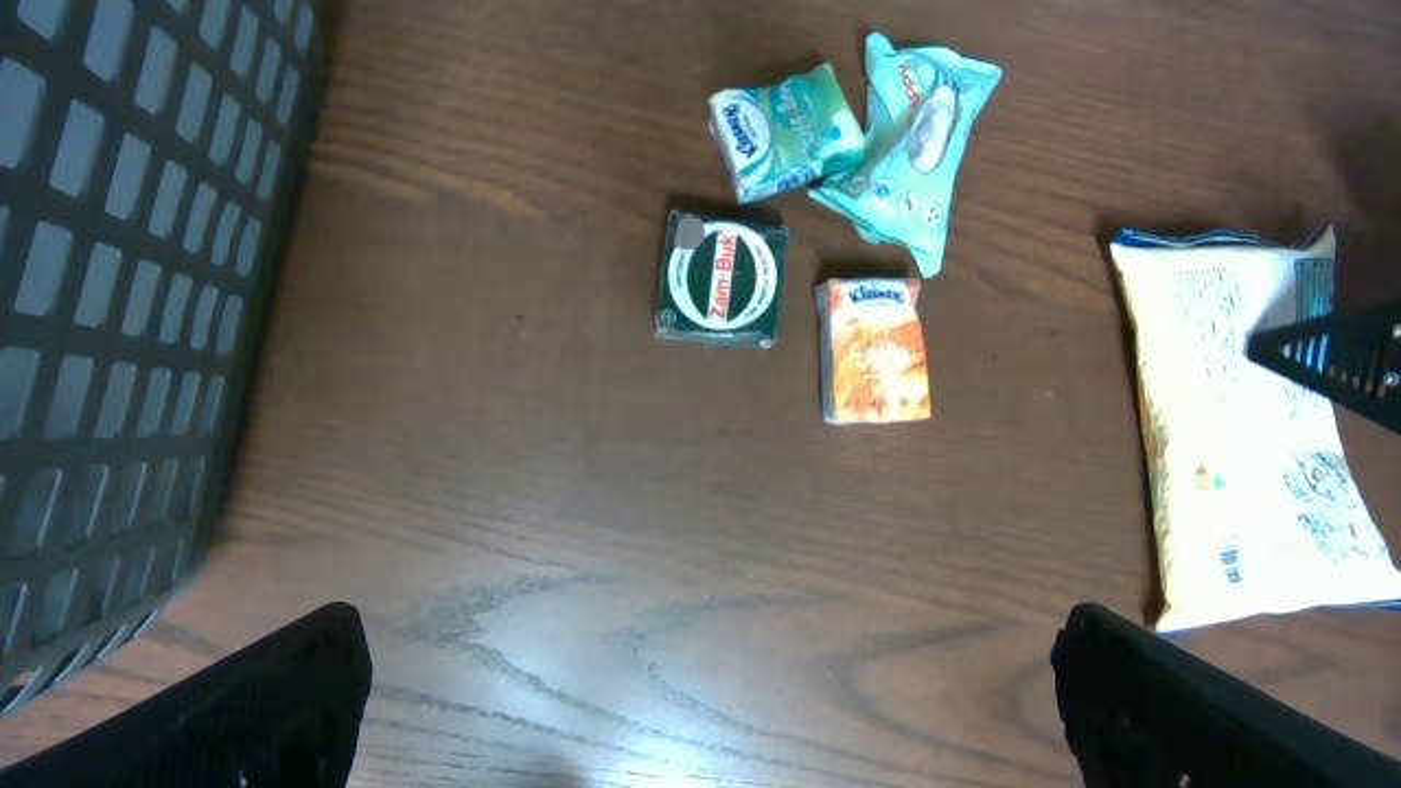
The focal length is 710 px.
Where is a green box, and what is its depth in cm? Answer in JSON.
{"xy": [727, 252], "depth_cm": 36.2}
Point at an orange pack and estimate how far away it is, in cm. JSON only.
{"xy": [872, 338], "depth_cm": 35.7}
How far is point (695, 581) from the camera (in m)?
0.374
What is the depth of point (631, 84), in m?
0.388
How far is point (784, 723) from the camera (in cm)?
37.3
